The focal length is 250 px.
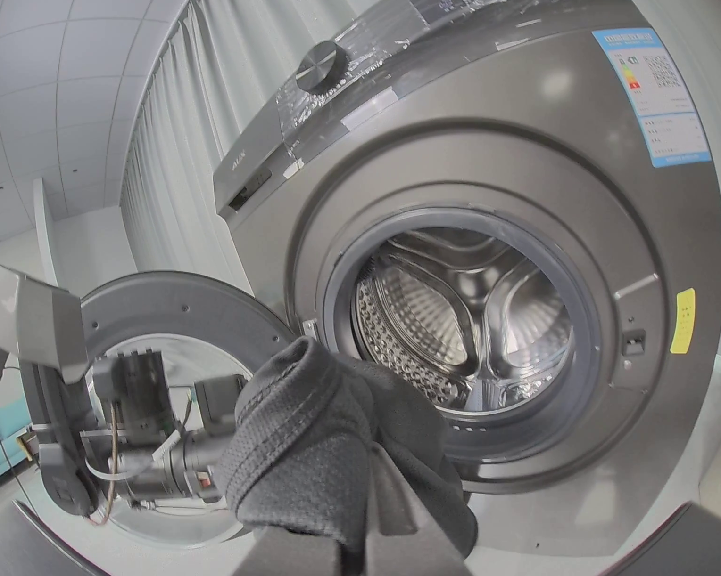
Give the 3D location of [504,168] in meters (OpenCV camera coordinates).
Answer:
(0.114, -0.096, 0.171)

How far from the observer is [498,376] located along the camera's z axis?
0.51 m

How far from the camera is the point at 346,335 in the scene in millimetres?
362

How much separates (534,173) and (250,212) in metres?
0.35

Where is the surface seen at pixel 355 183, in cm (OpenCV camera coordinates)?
(-0.5, -11.0, 25.0)

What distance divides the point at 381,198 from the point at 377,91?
10.3cm

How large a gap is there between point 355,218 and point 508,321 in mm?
398

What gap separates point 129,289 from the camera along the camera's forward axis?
0.24 m

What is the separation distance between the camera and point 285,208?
0.994 feet

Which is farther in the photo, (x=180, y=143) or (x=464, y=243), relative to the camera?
(x=180, y=143)

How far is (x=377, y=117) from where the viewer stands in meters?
0.20

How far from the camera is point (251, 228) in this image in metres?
0.36

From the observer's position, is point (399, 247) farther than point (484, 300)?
Yes

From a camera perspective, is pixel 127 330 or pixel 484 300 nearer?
pixel 127 330

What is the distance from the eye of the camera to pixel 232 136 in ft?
3.38

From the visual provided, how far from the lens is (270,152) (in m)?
0.27

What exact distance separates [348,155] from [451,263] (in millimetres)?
338

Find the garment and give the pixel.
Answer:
(309, 441)
